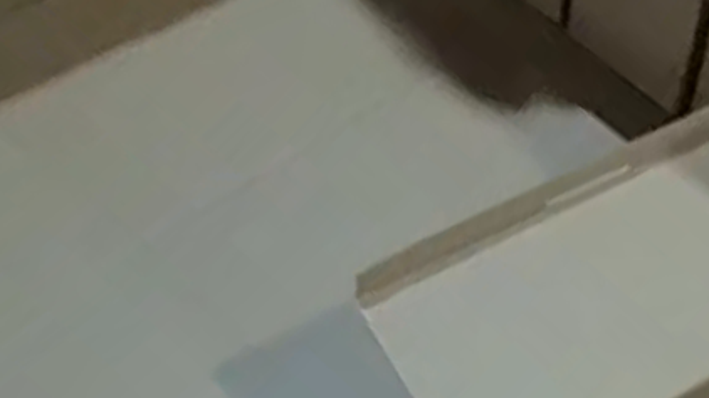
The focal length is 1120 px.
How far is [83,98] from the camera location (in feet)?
2.095

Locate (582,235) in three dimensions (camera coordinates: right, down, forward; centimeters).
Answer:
(9.0, 1.4, 43.4)

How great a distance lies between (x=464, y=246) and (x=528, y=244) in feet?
0.094

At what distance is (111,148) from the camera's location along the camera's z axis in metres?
0.668

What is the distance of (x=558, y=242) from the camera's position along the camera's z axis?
0.431 metres

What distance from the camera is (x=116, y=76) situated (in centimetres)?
62.5

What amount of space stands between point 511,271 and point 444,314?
1.24 inches

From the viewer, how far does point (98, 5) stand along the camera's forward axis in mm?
692

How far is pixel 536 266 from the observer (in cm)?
42.9

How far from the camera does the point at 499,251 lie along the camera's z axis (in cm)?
42.0

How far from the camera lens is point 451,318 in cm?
41.9

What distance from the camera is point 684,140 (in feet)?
1.464

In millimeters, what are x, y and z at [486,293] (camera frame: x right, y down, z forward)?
(50, 36, 423)

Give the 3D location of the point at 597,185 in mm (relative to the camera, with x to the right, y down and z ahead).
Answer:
(95, -6, 433)
